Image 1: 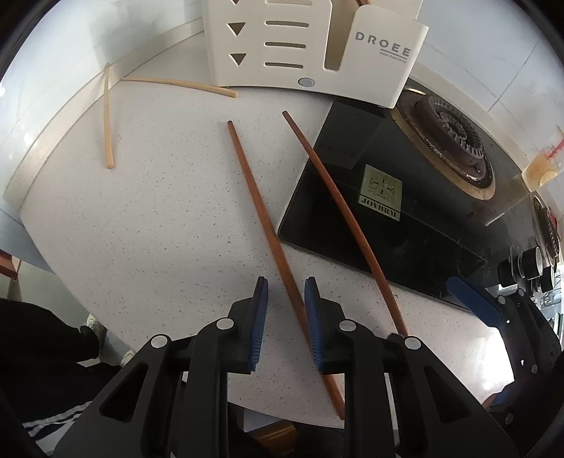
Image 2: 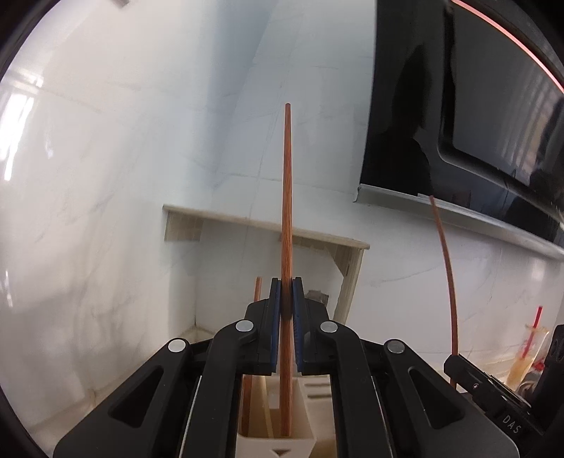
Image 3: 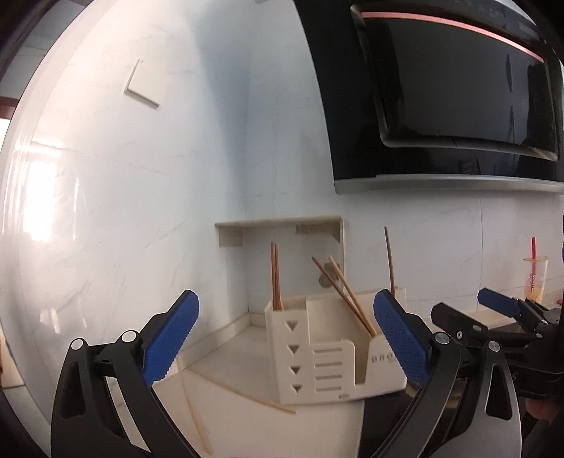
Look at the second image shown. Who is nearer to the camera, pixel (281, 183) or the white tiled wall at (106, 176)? white tiled wall at (106, 176)
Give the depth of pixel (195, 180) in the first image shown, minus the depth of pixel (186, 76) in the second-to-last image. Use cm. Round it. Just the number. -9
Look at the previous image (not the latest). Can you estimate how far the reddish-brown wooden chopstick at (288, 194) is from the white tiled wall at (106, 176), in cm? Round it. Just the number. 21
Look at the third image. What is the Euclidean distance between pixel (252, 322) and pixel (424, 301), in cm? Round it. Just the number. 49
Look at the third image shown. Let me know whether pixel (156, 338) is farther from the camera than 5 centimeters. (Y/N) Y
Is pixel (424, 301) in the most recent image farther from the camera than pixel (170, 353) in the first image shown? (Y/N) Y
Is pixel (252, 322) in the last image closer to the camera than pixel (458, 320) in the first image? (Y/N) N
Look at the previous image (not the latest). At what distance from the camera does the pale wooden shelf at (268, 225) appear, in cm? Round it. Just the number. 26
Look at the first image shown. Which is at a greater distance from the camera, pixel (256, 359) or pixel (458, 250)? pixel (458, 250)
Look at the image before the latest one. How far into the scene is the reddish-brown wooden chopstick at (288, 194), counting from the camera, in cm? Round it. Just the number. 15
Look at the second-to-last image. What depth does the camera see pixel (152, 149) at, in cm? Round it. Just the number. 23
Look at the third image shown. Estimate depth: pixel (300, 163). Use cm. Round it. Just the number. 58
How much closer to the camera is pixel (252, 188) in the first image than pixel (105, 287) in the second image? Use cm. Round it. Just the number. 4
